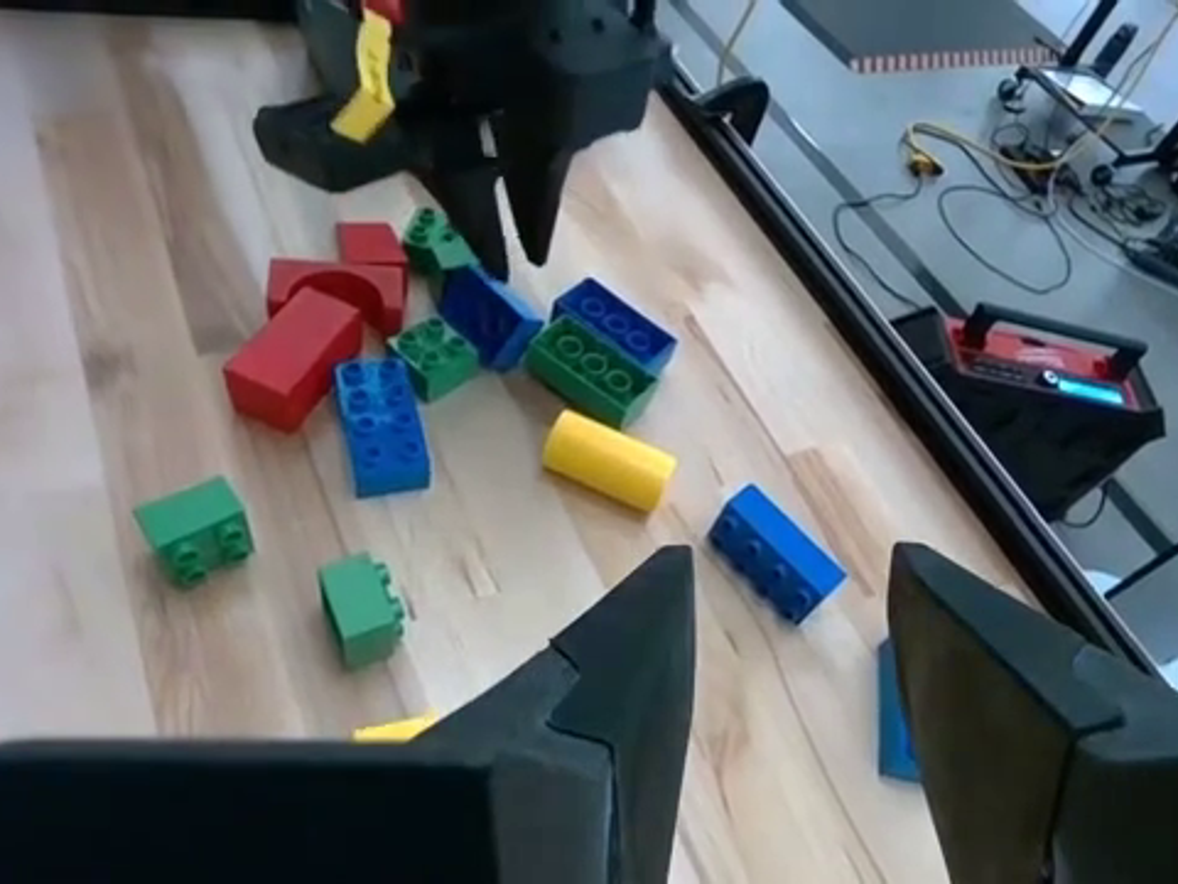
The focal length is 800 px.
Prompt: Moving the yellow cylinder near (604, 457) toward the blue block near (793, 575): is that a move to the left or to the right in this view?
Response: right

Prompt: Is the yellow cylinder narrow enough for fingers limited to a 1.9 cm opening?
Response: no

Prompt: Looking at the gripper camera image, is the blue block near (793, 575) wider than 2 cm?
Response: yes

